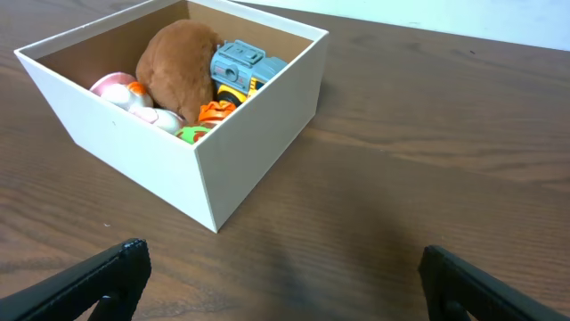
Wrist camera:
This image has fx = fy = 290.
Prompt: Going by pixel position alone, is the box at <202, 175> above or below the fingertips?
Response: Above

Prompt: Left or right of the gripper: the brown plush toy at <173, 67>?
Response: Left

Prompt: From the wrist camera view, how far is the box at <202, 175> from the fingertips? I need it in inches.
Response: 4.1 inches

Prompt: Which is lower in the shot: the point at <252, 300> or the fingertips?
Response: The point at <252, 300>

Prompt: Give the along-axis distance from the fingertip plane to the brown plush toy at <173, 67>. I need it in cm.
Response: 21.2 centimetres

